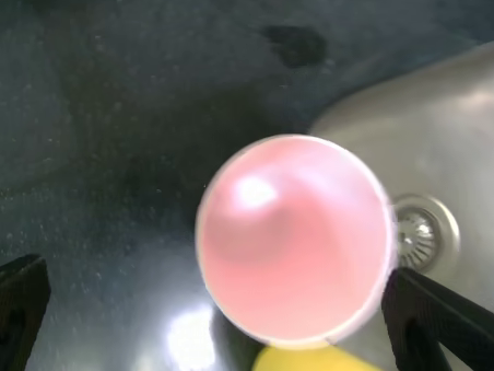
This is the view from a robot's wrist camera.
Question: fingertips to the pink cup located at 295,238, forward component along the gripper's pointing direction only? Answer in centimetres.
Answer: 4.8 cm

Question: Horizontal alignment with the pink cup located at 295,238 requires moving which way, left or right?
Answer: right

